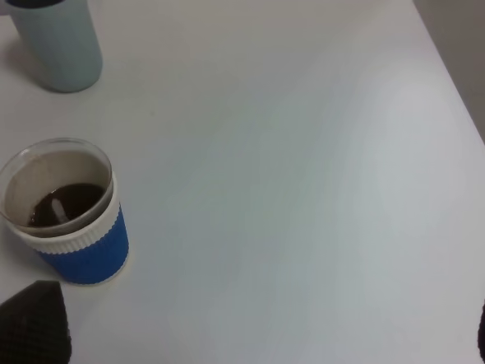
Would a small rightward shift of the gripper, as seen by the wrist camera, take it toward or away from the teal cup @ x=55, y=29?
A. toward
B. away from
B
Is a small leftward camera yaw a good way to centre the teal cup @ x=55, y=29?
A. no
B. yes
B
